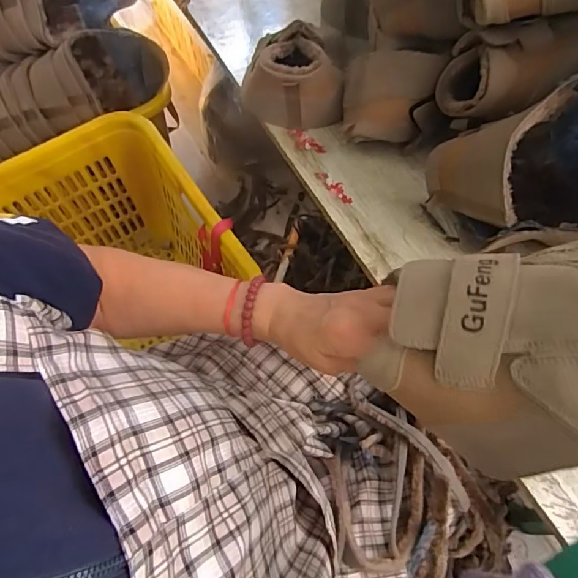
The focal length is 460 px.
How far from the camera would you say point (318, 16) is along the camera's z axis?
818 mm

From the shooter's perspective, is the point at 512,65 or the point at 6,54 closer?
the point at 512,65

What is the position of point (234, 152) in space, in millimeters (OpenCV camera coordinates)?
(-142, -357, 1201)

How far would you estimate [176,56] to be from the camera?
5.494 ft

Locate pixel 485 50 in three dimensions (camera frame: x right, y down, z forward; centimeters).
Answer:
(21.9, -26.6, 50.9)

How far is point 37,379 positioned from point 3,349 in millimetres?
21

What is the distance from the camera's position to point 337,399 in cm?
55.2

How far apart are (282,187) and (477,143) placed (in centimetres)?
86.0

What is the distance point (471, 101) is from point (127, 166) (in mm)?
700

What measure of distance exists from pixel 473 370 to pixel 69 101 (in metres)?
0.90

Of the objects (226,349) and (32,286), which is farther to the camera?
(226,349)

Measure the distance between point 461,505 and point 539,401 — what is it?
296mm

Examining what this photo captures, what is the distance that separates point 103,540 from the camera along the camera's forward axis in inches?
7.99

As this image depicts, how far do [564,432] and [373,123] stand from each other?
0.46 metres

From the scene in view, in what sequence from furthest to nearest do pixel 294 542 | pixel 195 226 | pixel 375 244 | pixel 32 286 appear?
pixel 195 226
pixel 375 244
pixel 294 542
pixel 32 286

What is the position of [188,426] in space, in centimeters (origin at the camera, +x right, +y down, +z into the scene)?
(-6.2, 8.5, 28.3)

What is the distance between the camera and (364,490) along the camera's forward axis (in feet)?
1.59

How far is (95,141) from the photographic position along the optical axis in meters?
0.89

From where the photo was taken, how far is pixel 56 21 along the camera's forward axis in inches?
34.76

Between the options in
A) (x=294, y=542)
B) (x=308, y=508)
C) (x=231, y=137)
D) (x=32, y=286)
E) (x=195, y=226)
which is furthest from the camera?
(x=231, y=137)

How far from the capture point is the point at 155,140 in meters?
0.88

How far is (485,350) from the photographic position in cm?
27.2

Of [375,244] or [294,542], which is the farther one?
[375,244]
